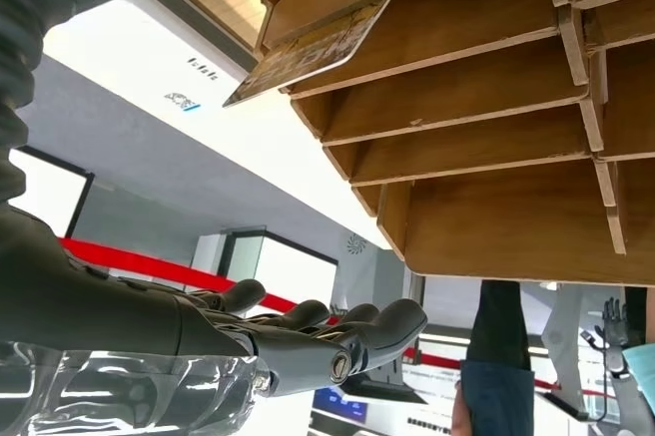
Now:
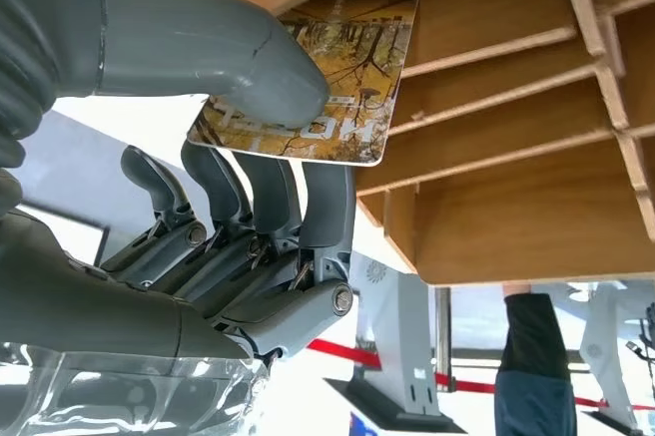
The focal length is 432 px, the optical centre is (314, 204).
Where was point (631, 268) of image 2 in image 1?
[597, 278]
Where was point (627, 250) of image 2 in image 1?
[595, 261]
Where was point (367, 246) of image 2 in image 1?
[353, 226]
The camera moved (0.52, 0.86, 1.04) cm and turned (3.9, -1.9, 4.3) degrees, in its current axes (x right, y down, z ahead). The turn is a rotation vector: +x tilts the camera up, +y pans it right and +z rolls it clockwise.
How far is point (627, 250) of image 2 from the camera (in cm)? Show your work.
In image 1: (595, 261)
Lens distortion: small
Corrected for the turn = (595, 261) rotated by (-3.9, 1.9, -4.3) degrees = (624, 270)
Disparity in y = 270 - 250 = 20 px
Pixels from centre = 270 - 204 = 66 px
Depth = (focal length * move down - pixels from centre * move ahead) / disparity = (432 * 0.86 - 66 * 1.04) / 20 = (371.52 - 68.64) / 20 = 302.88 / 20 = 15.1 cm
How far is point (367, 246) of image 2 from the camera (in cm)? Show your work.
In image 1: (353, 226)
Lens distortion: small
Corrected for the turn = (353, 226) rotated by (-3.9, 1.9, -4.3) degrees = (370, 252)
Disparity in y = 252 - 246 = 6 px, too small to triangulate
Estimated depth: about 61.4 cm
